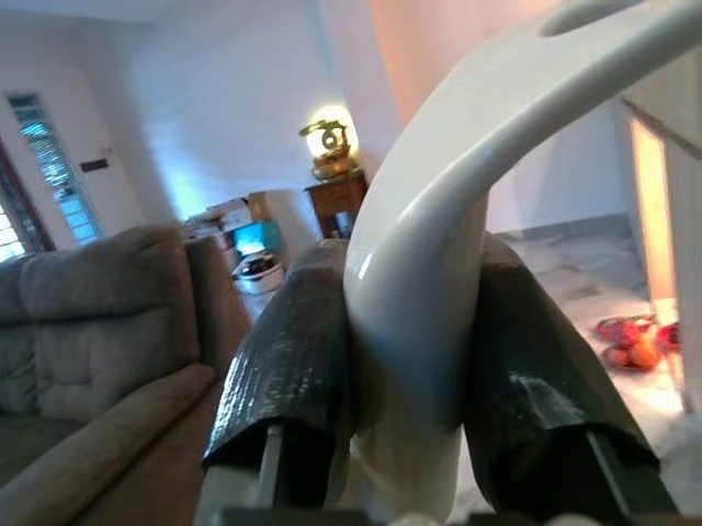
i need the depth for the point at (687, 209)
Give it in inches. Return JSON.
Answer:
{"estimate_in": 35.1}
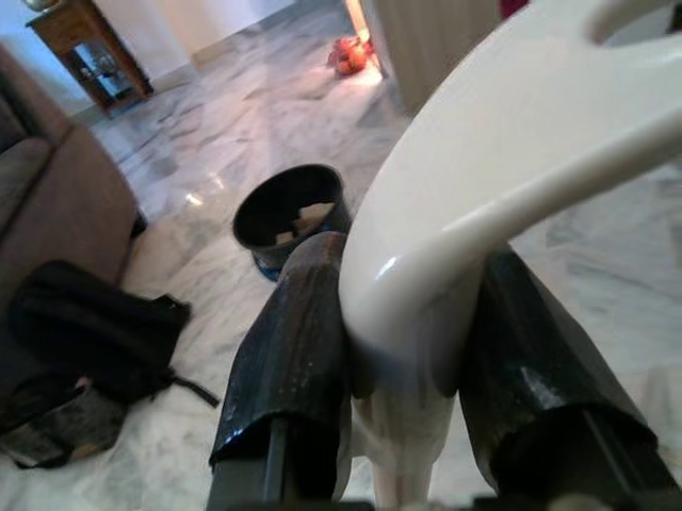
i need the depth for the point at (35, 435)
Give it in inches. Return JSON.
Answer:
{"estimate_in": 39.6}
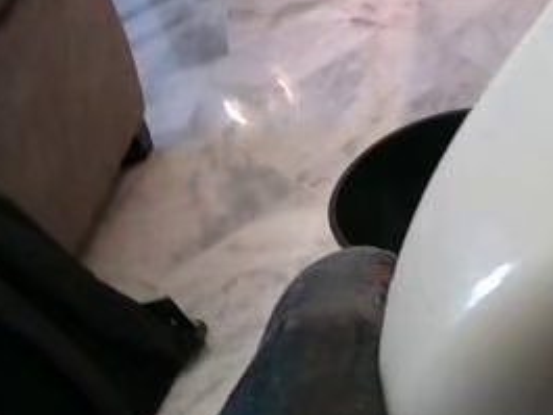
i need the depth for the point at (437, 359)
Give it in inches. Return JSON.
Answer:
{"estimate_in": 2.2}
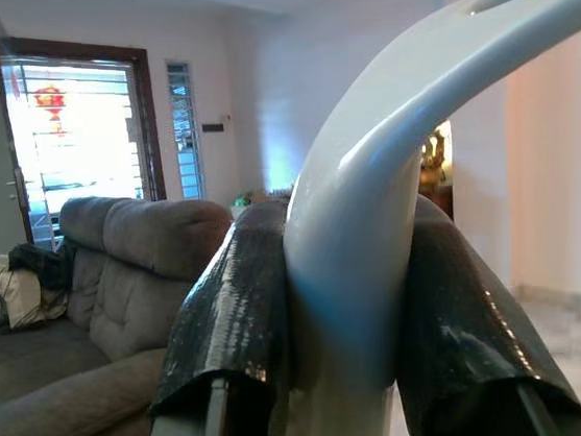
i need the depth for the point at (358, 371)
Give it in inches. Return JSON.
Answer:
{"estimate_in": 2.9}
